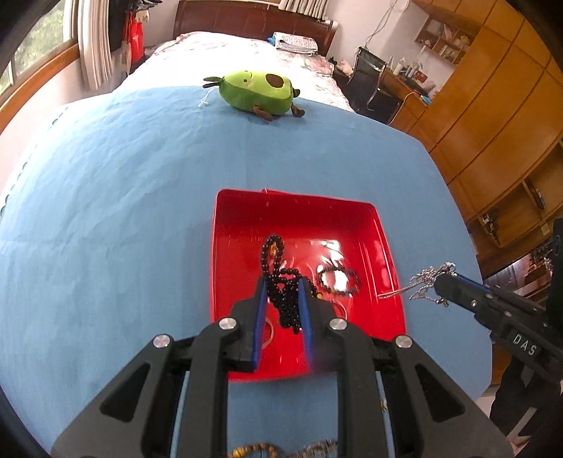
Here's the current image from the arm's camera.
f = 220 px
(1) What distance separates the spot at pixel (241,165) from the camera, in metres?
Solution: It's roughly 0.379 metres from the lens.
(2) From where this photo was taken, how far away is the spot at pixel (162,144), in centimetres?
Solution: 35.6 centimetres from the camera.
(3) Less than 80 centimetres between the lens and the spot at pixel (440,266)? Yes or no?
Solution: yes
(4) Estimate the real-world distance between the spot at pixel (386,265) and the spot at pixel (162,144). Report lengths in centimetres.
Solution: That's roughly 45.7 centimetres.
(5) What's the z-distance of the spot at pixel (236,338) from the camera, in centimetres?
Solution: That's 7.5 centimetres.
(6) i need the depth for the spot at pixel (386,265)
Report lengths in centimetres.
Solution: Roughly 30.1 centimetres from the viewpoint.
